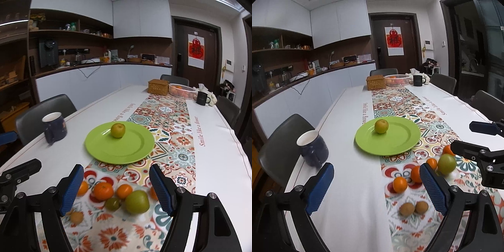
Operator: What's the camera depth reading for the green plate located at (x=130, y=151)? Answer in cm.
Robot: 34.6 cm
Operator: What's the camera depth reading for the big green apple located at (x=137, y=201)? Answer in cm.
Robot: 17.7 cm
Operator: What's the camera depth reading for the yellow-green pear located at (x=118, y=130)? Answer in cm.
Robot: 37.6 cm
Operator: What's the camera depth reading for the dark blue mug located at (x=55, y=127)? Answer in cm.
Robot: 36.0 cm
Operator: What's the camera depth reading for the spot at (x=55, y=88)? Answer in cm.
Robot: 93.3 cm
